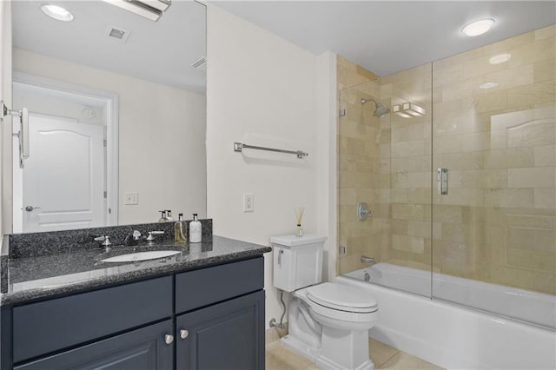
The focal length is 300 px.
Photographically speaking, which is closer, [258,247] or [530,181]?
[258,247]

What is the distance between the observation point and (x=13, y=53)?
4.19 feet

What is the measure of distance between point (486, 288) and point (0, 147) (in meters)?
3.07

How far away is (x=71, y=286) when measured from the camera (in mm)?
862

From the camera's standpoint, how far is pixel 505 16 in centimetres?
203

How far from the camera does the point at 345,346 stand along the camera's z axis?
182 centimetres

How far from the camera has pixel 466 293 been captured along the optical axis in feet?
7.43

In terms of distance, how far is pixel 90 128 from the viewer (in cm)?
144

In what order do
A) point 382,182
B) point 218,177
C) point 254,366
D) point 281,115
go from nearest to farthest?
point 254,366 → point 218,177 → point 281,115 → point 382,182

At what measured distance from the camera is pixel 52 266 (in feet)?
3.55

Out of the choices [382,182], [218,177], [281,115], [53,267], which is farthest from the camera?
[382,182]

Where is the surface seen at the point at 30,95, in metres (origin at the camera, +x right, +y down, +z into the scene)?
(-1.07, -0.39, 1.31)

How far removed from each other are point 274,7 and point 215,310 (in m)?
1.82

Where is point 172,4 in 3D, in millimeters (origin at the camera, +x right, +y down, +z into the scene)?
(-613, -1048, 1758)

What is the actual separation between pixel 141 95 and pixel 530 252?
286cm

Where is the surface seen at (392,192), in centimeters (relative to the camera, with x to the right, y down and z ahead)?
(107, 7, 285)

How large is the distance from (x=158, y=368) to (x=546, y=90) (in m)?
2.89

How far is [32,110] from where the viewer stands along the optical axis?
1315mm

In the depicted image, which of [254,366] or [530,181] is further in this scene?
[530,181]

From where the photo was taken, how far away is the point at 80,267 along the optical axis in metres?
1.06

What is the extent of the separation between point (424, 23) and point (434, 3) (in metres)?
0.22

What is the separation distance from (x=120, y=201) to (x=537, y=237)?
278 cm
